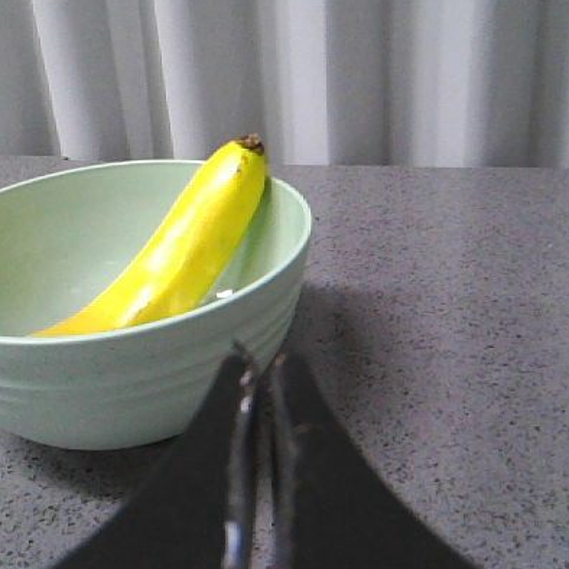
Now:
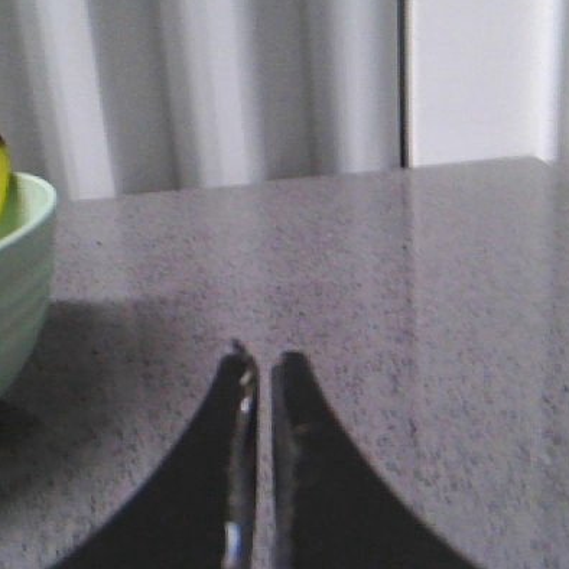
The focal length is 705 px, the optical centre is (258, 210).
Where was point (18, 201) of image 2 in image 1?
[270, 202]
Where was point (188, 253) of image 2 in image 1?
[403, 244]
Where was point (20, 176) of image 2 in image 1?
[274, 181]
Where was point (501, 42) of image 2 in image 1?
out of view
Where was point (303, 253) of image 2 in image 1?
[522, 263]
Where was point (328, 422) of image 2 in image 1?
on the gripper
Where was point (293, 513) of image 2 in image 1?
on the gripper
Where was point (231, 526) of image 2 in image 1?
on the gripper
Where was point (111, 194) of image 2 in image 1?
[327, 162]
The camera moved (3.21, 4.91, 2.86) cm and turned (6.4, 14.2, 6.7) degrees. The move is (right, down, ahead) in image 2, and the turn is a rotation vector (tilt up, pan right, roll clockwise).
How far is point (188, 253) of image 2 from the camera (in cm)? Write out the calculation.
In image 1: (403, 244)
Lens distortion: small
With the camera's turn undone = (403, 244) rotated by (-6.4, -14.2, -6.7) degrees = (235, 316)
Shift in y = 316 - 253 = 63 px
Pixels from centre = 316 - 210 = 106 px
Depth = (focal length · move down - pixels from centre · move ahead) / shift = (705 · 4.91 - 106 · 2.86) / 63 = (3461.55 - 303.16) / 63 = 3158.39 / 63 = 50.1 cm
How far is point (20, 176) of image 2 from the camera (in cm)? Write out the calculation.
In image 1: (274, 181)
Lens distortion: small
With the camera's turn undone = (274, 181) rotated by (-6.4, -14.2, -6.7) degrees = (98, 269)
Shift in y = 269 - 176 = 93 px
Pixels from centre = 269 - 210 = 59 px
Depth = (focal length · move down - pixels from centre · move ahead) / shift = (705 · 4.91 - 59 · 2.86) / 93 = (3461.55 - 168.74) / 93 = 3292.81 / 93 = 35.4 cm
